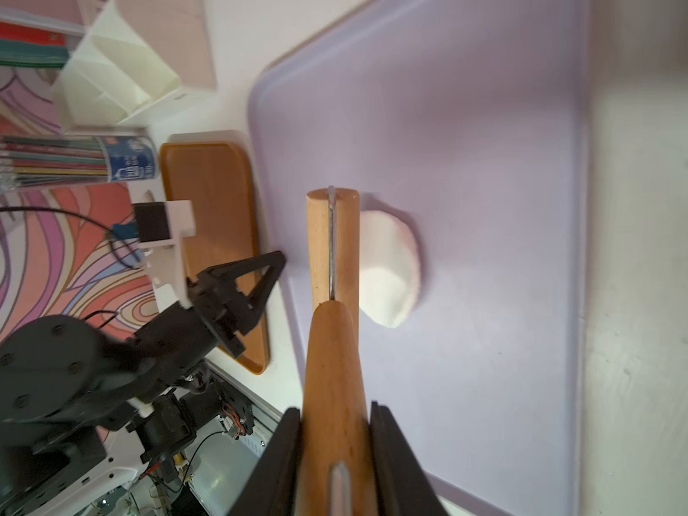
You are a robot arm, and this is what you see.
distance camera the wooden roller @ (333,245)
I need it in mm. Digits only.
151
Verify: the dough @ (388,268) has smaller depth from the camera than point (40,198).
Yes
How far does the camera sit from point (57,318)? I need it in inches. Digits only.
7.4
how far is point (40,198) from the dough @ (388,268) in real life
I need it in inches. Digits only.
26.4
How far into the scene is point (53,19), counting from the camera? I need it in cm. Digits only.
29.7
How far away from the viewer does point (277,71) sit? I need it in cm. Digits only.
27.9
